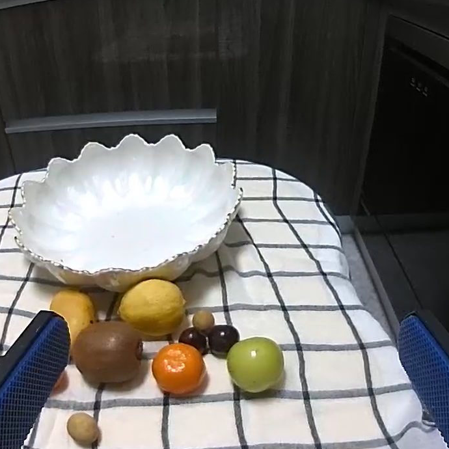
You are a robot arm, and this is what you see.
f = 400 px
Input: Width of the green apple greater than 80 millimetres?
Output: no
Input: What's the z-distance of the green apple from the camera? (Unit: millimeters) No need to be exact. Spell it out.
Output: three hundred six millimetres
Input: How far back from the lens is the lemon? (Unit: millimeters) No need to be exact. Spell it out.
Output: three hundred fifty-two millimetres
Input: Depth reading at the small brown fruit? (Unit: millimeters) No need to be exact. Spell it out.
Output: two hundred sixty-six millimetres
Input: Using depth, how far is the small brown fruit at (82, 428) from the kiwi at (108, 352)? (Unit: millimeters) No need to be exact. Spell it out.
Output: seventy-one millimetres
